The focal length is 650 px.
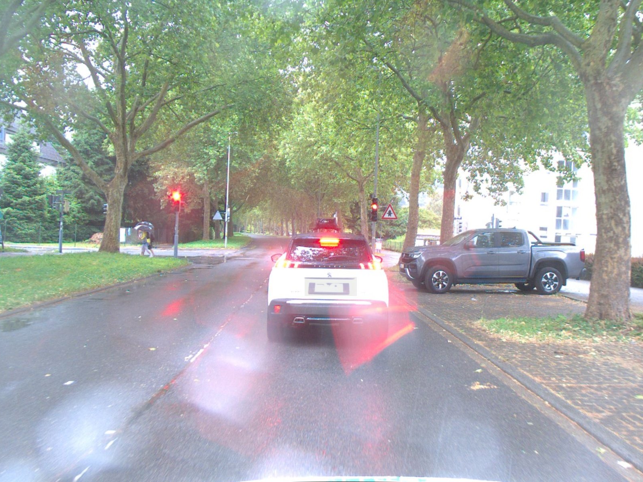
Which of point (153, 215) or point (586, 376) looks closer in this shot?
point (586, 376)

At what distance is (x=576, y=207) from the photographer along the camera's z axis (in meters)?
57.8

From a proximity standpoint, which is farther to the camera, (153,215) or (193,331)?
(153,215)

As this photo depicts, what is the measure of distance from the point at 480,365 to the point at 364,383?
1726mm

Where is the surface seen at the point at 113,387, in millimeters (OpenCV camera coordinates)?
(-2020, 1358, 6401)

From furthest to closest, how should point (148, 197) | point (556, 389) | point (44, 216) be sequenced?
point (148, 197) > point (44, 216) > point (556, 389)

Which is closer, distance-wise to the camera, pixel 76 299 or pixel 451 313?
pixel 451 313

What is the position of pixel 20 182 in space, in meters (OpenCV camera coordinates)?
(-23.59, -4.37, 51.76)

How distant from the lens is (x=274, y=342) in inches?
352

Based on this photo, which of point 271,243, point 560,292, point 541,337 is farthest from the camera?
point 560,292

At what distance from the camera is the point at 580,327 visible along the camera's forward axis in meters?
10.2

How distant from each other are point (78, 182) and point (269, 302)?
55378 mm

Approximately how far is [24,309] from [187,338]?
446 cm

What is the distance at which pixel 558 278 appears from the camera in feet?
60.9

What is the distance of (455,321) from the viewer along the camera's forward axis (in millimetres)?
11663

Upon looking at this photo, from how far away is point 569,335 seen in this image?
9789mm

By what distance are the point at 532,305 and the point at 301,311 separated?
816 cm

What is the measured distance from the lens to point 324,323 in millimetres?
8897

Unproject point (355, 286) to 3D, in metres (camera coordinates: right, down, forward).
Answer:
(0.47, 0.60, 8.88)

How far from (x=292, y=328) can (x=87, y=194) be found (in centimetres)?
5610

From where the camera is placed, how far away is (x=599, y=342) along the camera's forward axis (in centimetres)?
949

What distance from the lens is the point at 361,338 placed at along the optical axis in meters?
8.94

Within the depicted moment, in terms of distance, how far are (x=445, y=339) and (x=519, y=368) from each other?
7.04 feet
